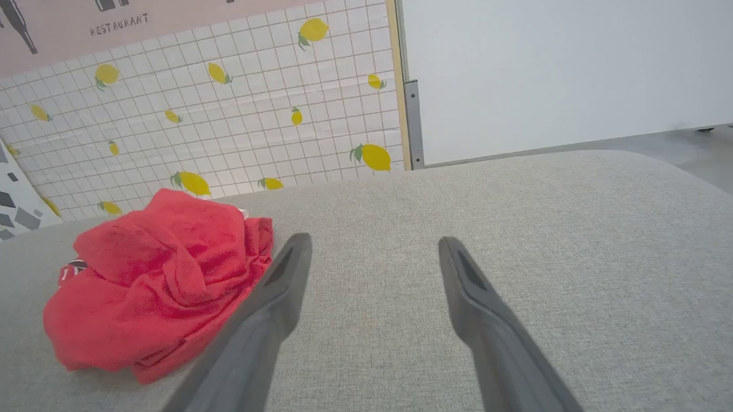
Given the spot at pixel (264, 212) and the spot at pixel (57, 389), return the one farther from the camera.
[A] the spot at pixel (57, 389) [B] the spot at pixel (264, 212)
B
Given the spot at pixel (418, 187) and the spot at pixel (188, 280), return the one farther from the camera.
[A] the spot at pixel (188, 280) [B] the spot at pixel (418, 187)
B
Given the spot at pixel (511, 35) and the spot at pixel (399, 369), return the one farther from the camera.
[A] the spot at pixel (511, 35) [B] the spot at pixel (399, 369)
A
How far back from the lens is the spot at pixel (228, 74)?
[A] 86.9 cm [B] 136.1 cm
A
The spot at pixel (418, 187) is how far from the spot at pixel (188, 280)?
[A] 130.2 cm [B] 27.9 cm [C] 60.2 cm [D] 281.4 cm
B
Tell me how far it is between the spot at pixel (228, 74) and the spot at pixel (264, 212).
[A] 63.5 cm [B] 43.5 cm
A
